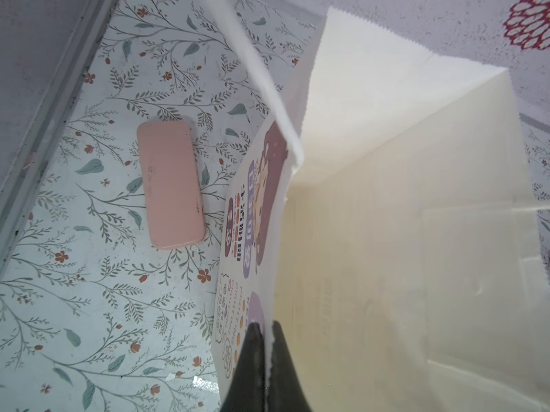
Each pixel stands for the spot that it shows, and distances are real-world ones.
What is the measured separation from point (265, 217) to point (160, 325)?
0.292 metres

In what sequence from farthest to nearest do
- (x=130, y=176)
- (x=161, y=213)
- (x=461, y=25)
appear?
(x=461, y=25), (x=130, y=176), (x=161, y=213)

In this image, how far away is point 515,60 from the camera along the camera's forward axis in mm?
477

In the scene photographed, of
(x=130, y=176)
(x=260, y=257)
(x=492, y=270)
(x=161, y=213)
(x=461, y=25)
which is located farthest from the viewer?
(x=461, y=25)

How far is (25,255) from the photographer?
275 millimetres

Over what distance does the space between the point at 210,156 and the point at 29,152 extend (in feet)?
0.845

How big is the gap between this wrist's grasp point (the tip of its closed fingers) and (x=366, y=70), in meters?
0.124

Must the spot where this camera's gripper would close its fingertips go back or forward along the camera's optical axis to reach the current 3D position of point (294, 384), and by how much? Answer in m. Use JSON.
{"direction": "back", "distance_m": 0.032}

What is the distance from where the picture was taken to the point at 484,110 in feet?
0.435

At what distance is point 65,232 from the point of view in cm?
28.9

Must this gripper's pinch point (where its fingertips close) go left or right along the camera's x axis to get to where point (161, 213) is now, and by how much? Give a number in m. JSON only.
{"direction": "left", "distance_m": 0.144}

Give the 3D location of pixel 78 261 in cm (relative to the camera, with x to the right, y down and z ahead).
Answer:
(-25.5, 6.7, 28.9)

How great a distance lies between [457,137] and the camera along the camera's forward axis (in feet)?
0.470

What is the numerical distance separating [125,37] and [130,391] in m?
0.470

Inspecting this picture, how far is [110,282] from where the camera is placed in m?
0.295

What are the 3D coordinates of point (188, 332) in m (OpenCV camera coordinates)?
(-0.119, 0.162, 0.310)

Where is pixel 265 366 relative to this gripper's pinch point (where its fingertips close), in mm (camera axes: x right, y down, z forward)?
(1, 0, -16)

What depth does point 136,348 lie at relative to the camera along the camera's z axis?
0.960ft

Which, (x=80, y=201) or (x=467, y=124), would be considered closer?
(x=467, y=124)

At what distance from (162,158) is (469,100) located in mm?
311

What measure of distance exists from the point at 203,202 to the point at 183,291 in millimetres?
121

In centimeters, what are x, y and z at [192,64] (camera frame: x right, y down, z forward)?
(-13.5, -21.5, 36.6)

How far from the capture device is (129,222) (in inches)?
12.21

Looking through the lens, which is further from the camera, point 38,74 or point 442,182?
point 38,74

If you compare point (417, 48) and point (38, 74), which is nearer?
point (417, 48)

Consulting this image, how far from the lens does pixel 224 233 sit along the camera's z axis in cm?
29.6

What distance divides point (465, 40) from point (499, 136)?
490 millimetres
